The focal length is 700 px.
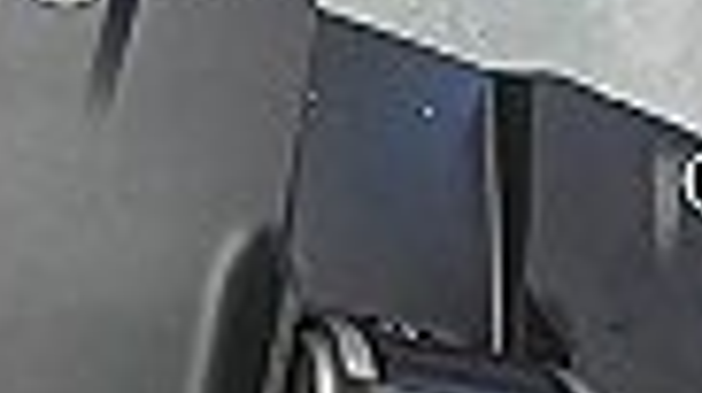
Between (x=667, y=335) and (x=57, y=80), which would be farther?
(x=667, y=335)

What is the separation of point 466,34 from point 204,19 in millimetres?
533

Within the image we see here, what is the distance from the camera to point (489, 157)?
58.4 centimetres

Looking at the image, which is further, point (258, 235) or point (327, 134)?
point (327, 134)

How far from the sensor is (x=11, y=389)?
35.6 cm

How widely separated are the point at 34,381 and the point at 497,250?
344 millimetres

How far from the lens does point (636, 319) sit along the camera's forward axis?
0.565 m

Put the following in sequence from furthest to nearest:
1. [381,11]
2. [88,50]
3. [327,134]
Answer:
[381,11] > [327,134] > [88,50]

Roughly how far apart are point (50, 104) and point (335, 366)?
223mm

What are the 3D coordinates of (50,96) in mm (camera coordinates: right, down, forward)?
(-177, -59, 397)

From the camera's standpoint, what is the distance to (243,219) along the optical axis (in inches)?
16.85

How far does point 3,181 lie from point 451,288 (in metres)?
0.318

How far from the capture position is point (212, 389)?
1.283ft

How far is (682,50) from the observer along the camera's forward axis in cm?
105.9

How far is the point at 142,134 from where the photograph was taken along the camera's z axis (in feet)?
1.363

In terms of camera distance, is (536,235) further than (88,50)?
Yes

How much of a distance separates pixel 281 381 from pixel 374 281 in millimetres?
136

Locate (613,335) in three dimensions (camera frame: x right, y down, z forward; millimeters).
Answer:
(197, 105, 550)

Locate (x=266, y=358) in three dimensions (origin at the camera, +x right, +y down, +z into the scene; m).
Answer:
(-0.049, 0.093, 0.402)

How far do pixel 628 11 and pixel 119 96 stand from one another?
83.5cm

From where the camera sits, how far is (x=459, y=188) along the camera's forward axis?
22.15 inches

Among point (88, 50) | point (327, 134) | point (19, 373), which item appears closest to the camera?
point (19, 373)

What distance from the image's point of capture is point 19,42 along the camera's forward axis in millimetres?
395
